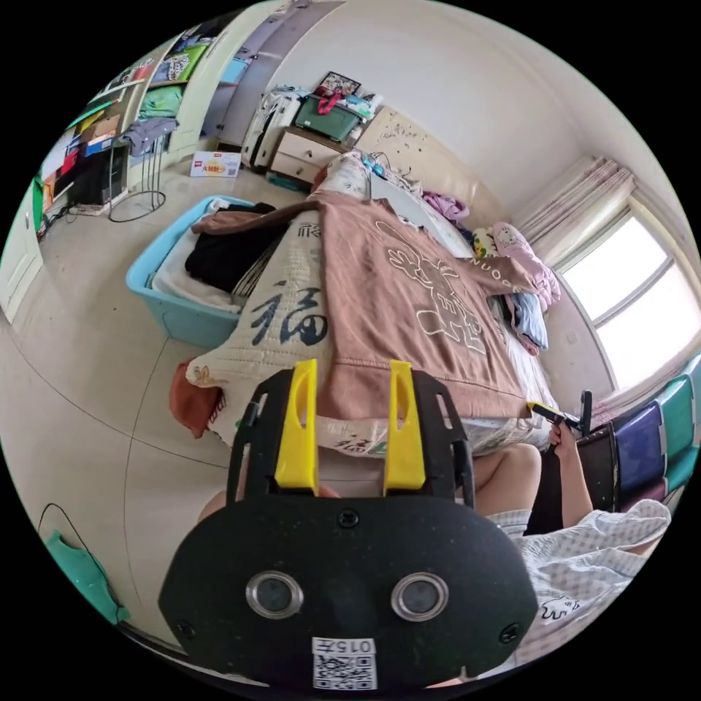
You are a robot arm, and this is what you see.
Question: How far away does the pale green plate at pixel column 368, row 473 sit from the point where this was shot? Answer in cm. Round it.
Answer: Pale green plate not found.

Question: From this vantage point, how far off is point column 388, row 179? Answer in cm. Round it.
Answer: 141

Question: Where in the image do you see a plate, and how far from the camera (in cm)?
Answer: Not in this picture.

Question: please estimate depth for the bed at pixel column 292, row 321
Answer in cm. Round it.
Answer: 27

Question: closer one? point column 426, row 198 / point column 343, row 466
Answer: point column 343, row 466

